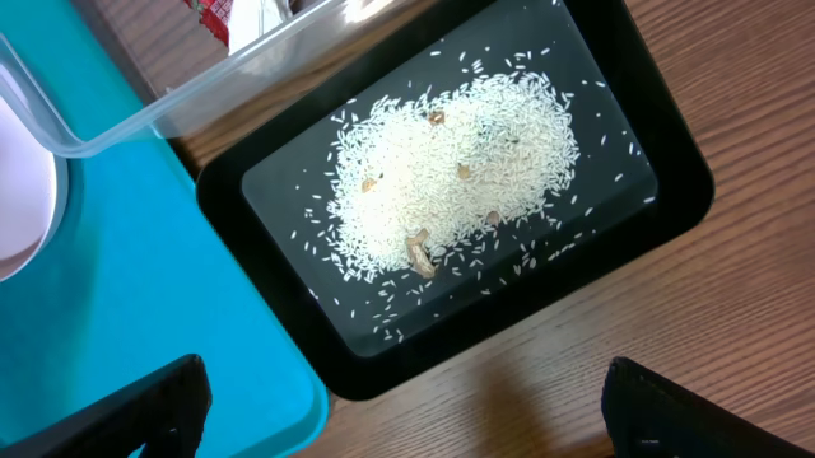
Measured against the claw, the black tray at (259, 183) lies left.
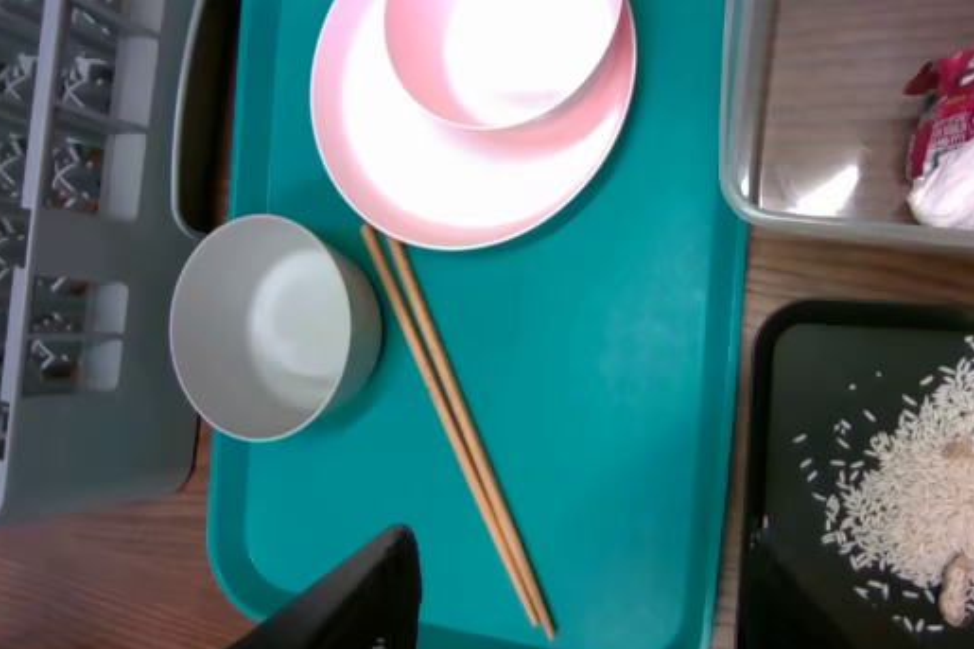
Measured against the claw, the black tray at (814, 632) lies right.
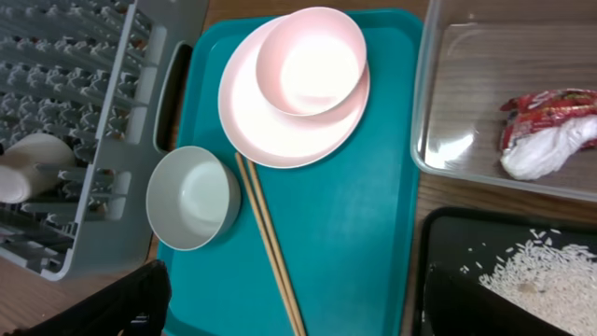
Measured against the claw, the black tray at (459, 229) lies right.
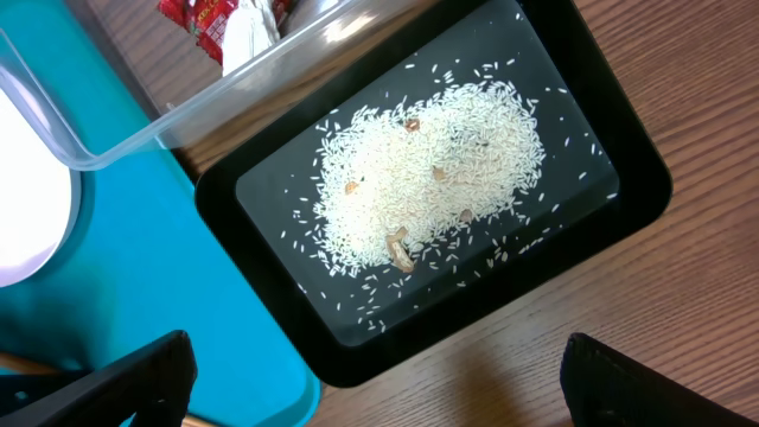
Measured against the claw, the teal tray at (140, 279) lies left.
